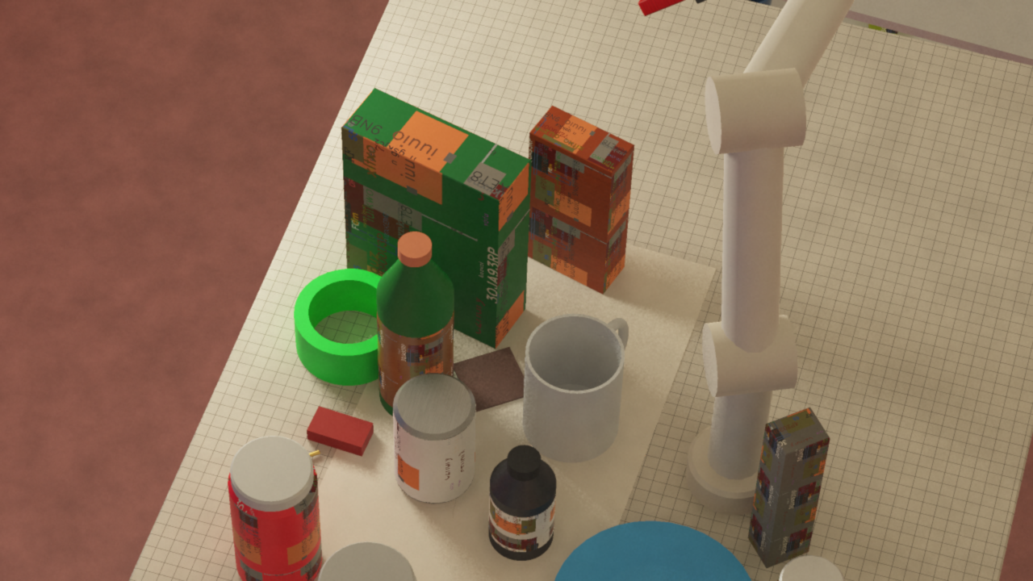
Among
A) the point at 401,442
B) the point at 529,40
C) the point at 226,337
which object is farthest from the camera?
the point at 226,337

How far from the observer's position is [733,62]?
9.724ft

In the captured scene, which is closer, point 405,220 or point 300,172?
point 405,220

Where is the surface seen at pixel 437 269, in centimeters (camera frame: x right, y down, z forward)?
(-7.1, -1.8, 255.0)

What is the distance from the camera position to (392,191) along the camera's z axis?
263.3cm

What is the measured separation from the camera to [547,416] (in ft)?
8.544

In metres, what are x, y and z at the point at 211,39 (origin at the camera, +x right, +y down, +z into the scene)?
(-0.443, -0.363, 4.141)

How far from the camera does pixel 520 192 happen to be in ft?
8.512

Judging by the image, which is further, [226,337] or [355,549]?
[226,337]

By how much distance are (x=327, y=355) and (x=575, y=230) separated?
267mm

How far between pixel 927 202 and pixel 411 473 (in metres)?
0.625

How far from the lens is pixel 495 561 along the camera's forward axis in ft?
8.475

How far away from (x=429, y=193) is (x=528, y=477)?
0.285m

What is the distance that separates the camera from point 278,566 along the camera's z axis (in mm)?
2510

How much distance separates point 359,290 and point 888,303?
514 mm

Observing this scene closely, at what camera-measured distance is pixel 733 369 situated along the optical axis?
2461mm

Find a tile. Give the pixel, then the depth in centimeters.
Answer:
(491, 378), 270.5 centimeters

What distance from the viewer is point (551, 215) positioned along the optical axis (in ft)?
8.951

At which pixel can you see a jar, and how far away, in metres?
[275,512], 2.449 metres
